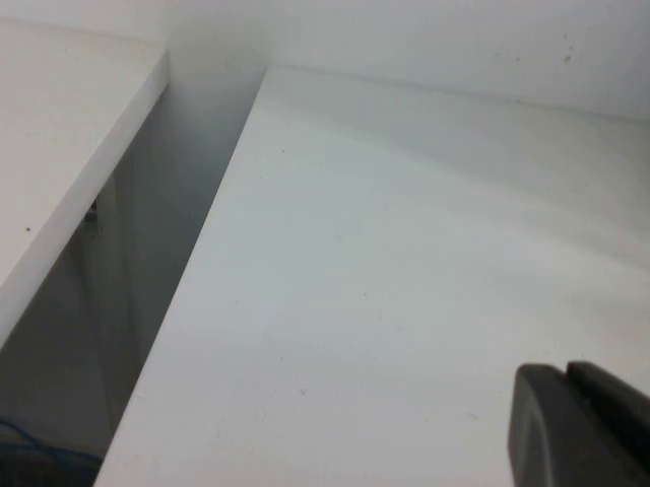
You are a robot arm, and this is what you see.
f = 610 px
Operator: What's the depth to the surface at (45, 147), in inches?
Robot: Approximately 16.9 in
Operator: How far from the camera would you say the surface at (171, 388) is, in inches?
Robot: Approximately 11.3 in
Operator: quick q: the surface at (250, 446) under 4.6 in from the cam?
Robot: No
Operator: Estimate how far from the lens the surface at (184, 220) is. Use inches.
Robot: Approximately 27.7 in
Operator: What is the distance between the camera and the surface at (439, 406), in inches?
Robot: Approximately 11.7 in
